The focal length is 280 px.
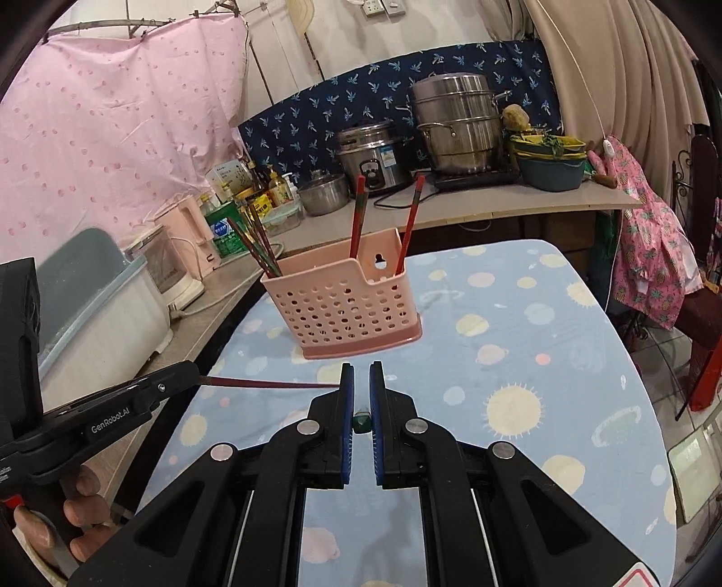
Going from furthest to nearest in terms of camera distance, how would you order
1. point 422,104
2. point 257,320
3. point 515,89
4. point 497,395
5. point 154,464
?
point 515,89, point 422,104, point 257,320, point 154,464, point 497,395

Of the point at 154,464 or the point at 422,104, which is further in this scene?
the point at 422,104

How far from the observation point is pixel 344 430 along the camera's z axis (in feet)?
0.253

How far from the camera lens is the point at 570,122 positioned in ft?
2.216

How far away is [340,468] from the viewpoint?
0.062 metres

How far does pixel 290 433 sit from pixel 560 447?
0.876ft

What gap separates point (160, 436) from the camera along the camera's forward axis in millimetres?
356

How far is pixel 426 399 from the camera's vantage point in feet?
0.995

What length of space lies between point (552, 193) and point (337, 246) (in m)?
0.645

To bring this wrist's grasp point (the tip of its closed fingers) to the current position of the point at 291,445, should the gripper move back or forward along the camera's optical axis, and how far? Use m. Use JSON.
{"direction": "back", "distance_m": 0.064}

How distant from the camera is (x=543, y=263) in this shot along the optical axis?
42.5 centimetres

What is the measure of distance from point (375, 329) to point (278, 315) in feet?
0.847

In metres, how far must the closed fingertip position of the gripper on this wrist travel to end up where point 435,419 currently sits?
0.189

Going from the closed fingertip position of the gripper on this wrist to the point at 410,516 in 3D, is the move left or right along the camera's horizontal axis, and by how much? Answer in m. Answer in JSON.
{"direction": "right", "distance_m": 0.043}

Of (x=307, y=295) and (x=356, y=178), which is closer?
(x=307, y=295)

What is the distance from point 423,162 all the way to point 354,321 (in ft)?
3.294

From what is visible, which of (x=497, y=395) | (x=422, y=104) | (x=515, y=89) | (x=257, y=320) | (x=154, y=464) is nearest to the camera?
(x=497, y=395)

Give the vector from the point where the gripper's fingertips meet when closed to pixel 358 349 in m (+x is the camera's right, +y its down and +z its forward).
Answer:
(-0.007, 0.029, 0.271)

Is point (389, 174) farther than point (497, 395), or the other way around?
point (389, 174)

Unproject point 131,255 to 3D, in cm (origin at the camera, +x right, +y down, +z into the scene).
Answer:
(-57.7, -12.0, 51.5)

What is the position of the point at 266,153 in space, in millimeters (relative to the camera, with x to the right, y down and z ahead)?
(-474, -739, 1177)

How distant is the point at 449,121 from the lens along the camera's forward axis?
65.0 cm

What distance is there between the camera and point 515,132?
0.726 m

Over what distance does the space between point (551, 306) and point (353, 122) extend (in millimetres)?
1078

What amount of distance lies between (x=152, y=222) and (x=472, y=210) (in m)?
0.962

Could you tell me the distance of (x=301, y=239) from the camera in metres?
0.818

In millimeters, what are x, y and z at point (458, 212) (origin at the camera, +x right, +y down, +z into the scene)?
(236, -225, 640)
